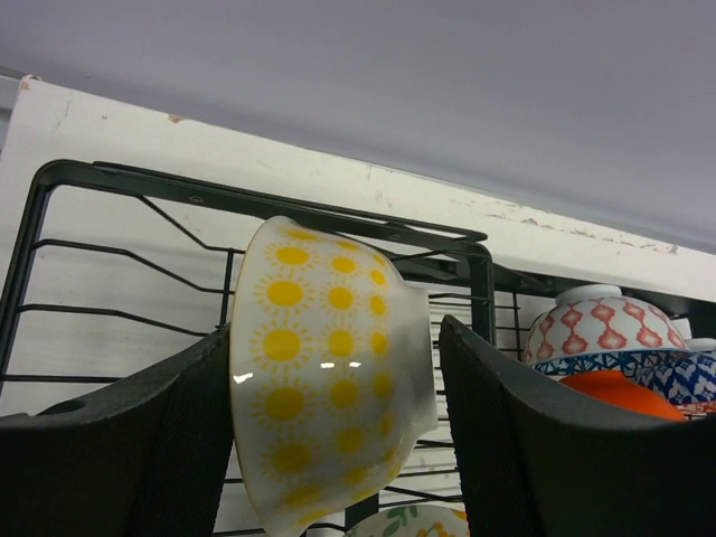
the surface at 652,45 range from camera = 9.6 inches
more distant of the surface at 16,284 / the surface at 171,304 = the surface at 171,304
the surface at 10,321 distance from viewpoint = 5.7 inches
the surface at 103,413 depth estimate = 2.5 inches
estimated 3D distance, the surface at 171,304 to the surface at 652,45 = 12.9 inches
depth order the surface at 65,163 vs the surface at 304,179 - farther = the surface at 304,179
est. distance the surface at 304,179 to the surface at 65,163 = 7.7 inches
